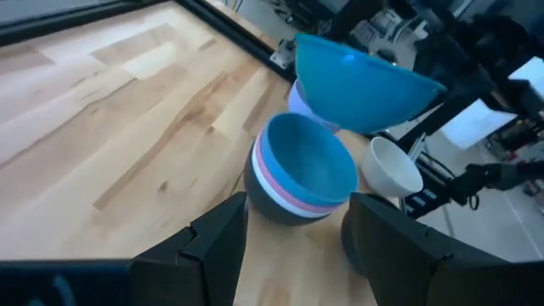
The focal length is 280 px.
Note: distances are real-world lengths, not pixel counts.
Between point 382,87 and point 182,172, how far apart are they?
0.930ft

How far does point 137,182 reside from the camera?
1.129 ft

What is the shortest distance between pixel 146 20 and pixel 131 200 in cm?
41.9

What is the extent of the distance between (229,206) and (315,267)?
358 millimetres

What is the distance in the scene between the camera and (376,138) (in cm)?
63.1

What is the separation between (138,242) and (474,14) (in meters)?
0.41

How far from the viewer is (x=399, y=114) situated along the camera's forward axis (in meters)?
0.24

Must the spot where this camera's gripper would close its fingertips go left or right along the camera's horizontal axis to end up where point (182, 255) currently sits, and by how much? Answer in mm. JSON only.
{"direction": "left", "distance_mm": 30}

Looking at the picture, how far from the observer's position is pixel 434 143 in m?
3.35

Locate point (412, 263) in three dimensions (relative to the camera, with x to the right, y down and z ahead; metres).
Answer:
(0.033, 0.025, 0.065)

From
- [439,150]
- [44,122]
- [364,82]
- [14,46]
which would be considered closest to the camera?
[364,82]

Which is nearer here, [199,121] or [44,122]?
[44,122]

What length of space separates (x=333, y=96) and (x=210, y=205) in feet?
0.75

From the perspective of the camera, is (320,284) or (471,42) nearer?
(471,42)

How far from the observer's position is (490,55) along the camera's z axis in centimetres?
25.7

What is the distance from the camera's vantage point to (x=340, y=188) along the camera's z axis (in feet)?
1.26

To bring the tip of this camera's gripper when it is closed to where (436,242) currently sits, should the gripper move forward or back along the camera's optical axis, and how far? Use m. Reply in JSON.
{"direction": "back", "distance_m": 0.044}

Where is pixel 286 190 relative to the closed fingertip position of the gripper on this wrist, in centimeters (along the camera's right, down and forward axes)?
(0.5, 2.3, 22.3)

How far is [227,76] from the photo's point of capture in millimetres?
594

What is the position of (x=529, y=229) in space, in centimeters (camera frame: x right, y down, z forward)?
(313.8, 90.1, 335.7)

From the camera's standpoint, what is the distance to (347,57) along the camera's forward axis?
0.22m

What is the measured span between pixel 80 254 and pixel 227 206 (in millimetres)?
262

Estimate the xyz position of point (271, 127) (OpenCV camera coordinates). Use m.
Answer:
(-0.004, -0.038, 0.376)

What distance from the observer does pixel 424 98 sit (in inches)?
9.35

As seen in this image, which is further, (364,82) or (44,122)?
(44,122)

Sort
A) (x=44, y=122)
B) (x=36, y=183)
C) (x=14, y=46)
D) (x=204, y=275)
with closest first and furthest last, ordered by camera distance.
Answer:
(x=204, y=275) → (x=36, y=183) → (x=44, y=122) → (x=14, y=46)

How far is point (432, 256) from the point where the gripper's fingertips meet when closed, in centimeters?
5.6
